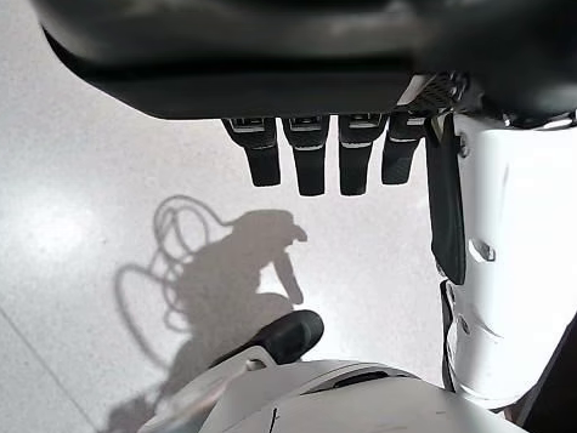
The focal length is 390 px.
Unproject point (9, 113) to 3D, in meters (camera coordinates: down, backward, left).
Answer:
(-0.145, -0.598, 0.390)

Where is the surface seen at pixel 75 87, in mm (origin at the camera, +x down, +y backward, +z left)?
(-189, -616, 310)

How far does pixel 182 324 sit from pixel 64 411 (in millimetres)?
168

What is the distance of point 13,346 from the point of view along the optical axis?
0.531m

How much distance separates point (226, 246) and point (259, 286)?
0.246ft

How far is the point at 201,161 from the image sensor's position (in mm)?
607

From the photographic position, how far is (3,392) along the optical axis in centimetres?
51.8

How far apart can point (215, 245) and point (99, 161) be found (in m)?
0.204

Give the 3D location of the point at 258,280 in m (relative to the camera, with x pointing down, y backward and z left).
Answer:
(0.093, -0.572, 0.043)

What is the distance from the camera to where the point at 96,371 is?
0.529 meters

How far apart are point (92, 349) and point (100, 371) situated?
29 mm

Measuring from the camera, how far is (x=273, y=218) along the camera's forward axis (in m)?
0.596

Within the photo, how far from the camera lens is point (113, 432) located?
0.514 metres

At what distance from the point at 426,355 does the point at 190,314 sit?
1.137 feet

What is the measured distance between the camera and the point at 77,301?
0.548 m

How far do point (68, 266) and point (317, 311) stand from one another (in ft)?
1.117

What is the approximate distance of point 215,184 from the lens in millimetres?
601

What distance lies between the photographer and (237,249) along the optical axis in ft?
1.904
